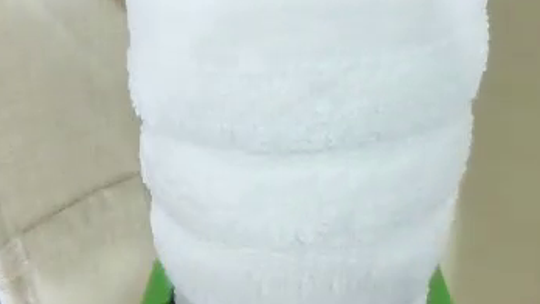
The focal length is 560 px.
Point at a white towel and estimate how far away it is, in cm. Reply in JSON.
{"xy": [311, 34], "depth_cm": 7.8}
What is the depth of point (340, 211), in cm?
9.2
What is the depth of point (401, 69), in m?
0.083
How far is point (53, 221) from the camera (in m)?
0.191
